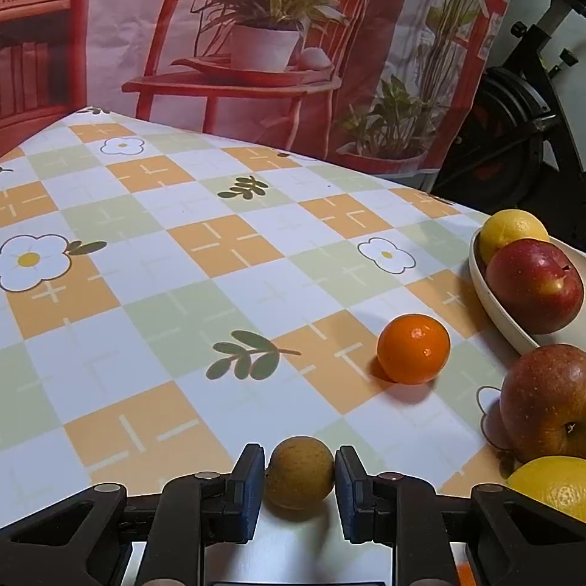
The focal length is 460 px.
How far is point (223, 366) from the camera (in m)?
0.218
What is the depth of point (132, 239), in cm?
26.9
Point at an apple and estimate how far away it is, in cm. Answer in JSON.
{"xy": [534, 279], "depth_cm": 24.4}
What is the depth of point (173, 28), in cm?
55.7
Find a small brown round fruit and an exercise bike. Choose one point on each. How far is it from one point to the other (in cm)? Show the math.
Small brown round fruit: at (300, 463), depth ~ 15.2 cm
Exercise bike: at (493, 167), depth ~ 121.9 cm
Difference in the image plane ~ 84.7 cm
Depth difference = 121.9 - 15.2 = 106.7 cm
Straight-line distance = sqrt(difference in the image plane**2 + depth difference**2) = sqrt(84.7**2 + 106.7**2) = 136.2 cm
